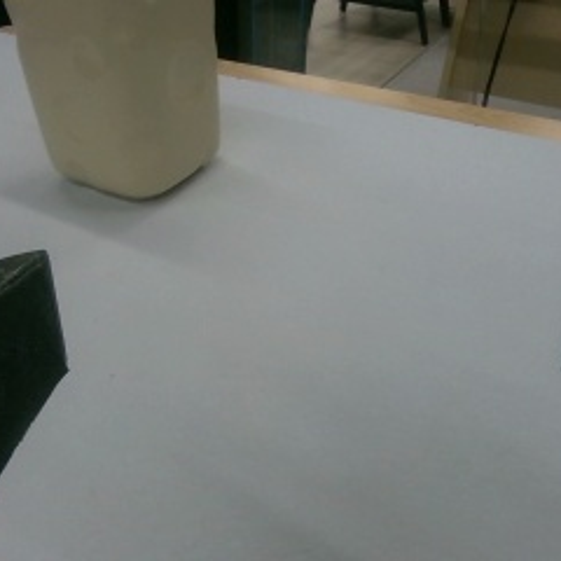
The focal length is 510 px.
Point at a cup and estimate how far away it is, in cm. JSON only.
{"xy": [118, 54], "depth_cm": 22.5}
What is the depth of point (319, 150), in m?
0.335
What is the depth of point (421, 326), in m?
0.207
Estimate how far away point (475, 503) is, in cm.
14.9
